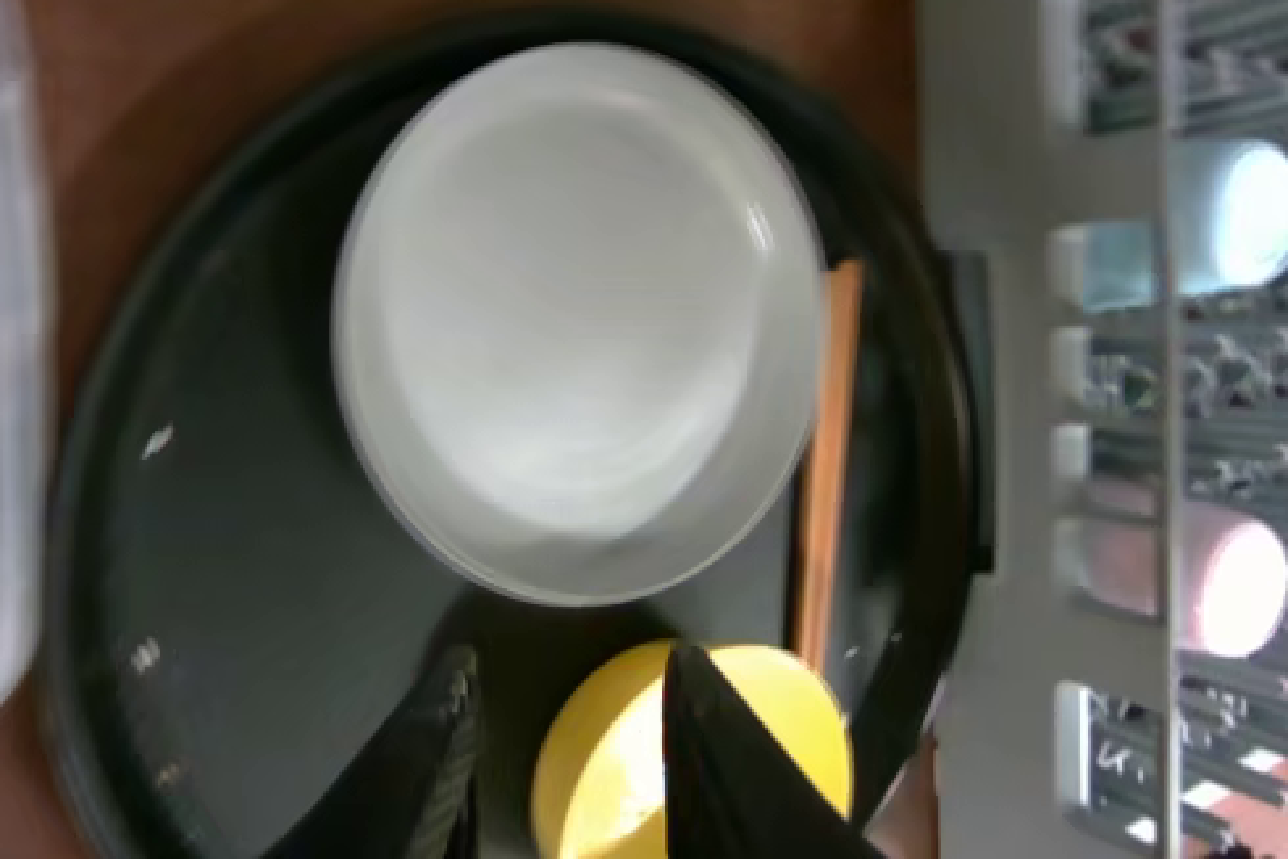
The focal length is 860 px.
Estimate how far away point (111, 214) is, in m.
0.237
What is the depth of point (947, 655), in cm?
38.2
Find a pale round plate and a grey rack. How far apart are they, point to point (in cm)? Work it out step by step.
Pale round plate: pixel (574, 321), depth ≈ 30.5 cm
Grey rack: pixel (1052, 177), depth ≈ 34.6 cm
Offset across the image ≈ 20.5 cm
Depth offset = 34.6 - 30.5 = 4.1 cm
Distance = √(offset across the image² + depth offset²) = √(20.5² + 4.1²) = 20.9 cm
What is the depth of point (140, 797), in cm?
24.1
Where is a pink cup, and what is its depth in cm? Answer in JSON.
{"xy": [1210, 576], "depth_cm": 33.3}
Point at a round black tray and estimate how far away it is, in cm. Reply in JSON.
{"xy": [185, 637], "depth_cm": 25.0}
